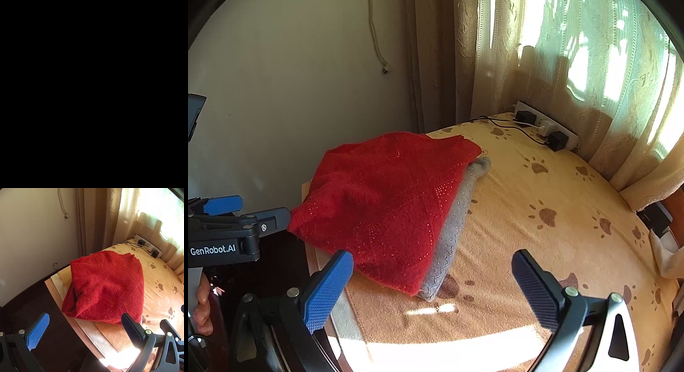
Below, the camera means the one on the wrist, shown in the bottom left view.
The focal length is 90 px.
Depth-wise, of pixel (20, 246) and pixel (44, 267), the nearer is pixel (20, 246).
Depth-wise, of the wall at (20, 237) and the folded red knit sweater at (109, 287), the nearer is the folded red knit sweater.
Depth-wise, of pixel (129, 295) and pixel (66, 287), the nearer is pixel (129, 295).
